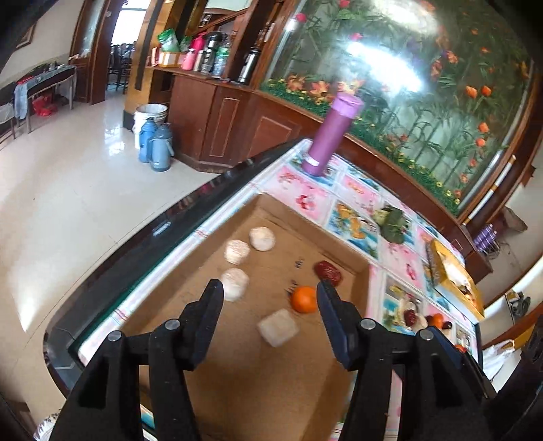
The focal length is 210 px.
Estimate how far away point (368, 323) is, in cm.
7.3
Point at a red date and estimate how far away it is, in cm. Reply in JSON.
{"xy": [328, 270], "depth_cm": 27.2}
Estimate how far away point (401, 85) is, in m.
0.870
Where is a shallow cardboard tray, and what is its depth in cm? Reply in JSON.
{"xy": [258, 380], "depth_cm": 16.5}
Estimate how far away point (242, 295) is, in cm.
22.6
